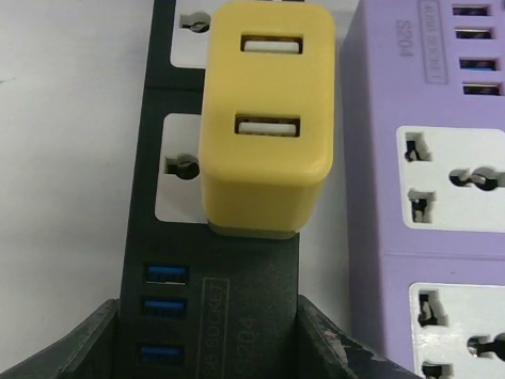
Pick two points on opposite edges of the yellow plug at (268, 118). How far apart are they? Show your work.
Actual size ≈ 2.5 cm
Edges: (202, 115), (333, 122)
Apparent size = √((333 − 202)² + (122 − 115)²) = 131 px
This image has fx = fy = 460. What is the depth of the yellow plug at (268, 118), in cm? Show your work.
Distance = focal length × actual size ÷ apparent size = 460 × 2.5 ÷ 131 = 8.8 cm
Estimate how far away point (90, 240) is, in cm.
16.6
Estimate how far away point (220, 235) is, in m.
0.127
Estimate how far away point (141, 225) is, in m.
0.129
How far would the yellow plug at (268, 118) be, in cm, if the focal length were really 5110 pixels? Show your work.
Distance = focal length × actual size ÷ apparent size = 5110 × 2.5 ÷ 131 = 97.5 cm
